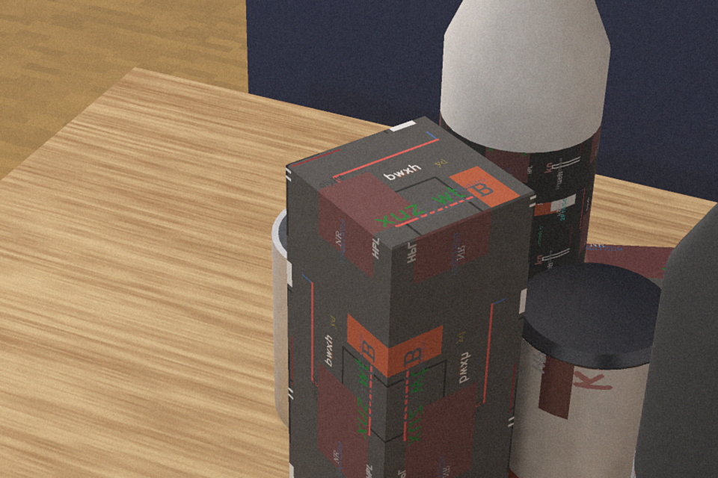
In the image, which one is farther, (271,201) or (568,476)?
(271,201)

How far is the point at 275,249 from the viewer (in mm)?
706

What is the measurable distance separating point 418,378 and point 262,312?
242 millimetres

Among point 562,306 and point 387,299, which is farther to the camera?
point 562,306

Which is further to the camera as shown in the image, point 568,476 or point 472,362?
point 568,476

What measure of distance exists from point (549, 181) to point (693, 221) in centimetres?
24.5

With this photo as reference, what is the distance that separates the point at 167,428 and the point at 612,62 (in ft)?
1.703

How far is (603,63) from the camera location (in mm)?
682

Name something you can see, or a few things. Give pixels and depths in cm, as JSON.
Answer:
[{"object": "can", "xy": [583, 371], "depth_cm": 63.4}]

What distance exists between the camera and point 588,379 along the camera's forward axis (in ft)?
2.085

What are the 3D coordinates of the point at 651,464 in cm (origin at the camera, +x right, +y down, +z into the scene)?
(9.4, 7.3, 48.9)

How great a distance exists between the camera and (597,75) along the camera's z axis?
2.233 feet

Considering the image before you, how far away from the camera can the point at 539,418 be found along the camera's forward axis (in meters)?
0.659

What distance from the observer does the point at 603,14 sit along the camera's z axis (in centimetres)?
111.0

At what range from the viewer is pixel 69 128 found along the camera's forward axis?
991 mm

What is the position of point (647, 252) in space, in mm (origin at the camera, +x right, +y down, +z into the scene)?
(158, 8, 835)

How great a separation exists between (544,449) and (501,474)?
0.075ft

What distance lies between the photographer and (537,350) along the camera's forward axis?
642mm
